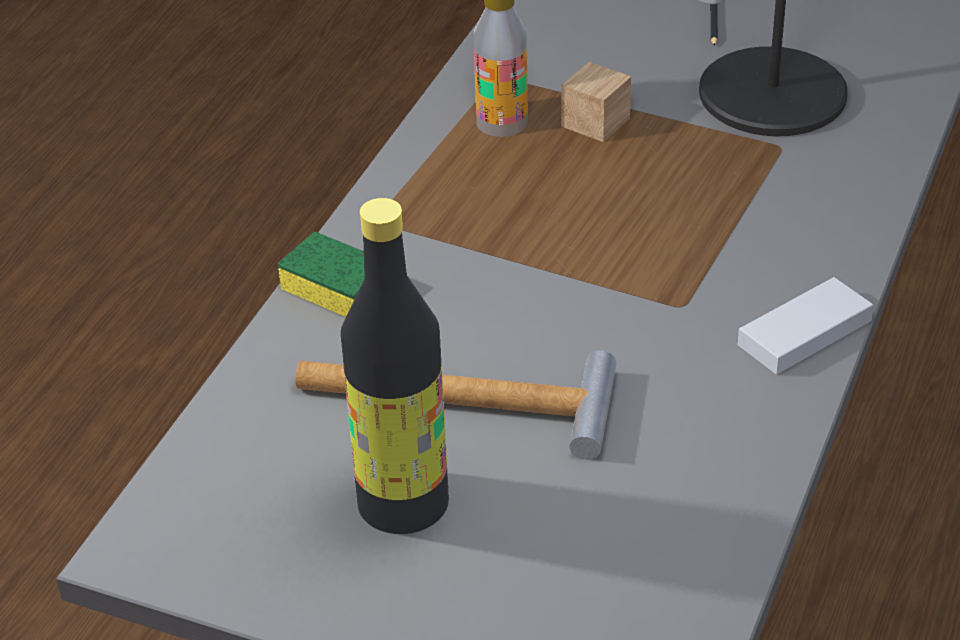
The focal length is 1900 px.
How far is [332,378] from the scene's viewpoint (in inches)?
65.17

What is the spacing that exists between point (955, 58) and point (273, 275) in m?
1.332

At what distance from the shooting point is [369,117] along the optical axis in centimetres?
339.1

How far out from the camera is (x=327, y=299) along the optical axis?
5.738 feet

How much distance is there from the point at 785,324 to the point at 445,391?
313 millimetres

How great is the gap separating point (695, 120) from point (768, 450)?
490 mm

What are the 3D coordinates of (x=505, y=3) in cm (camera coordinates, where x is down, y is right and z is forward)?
(-31.3, 2.5, 187.4)

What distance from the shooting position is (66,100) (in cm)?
346.0

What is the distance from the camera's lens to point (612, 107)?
193.8 cm

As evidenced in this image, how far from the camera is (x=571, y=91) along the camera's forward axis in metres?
1.937

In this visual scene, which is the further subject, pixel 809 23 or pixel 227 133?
pixel 227 133

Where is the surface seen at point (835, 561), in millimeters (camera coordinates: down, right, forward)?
(326, 480, 2559)

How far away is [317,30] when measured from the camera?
3.619 metres

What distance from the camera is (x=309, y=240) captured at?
1.786 metres

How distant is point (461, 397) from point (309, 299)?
0.684 ft

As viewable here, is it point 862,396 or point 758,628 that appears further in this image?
point 862,396
